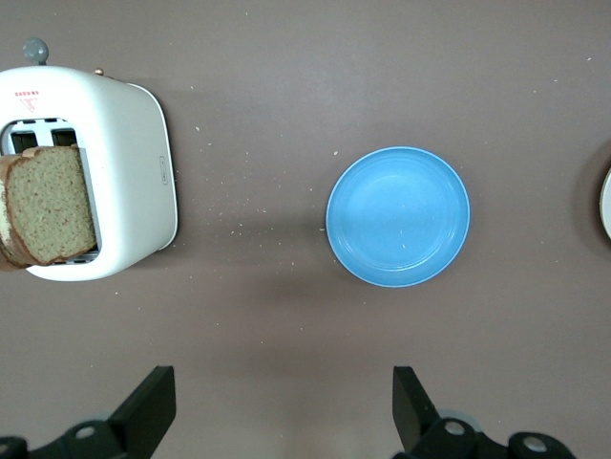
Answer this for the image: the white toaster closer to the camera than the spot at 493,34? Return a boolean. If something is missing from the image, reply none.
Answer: True
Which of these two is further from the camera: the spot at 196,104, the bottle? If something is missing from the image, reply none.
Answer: none
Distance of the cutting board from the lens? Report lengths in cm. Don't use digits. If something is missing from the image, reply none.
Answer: none
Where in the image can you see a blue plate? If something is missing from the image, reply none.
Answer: 398,216
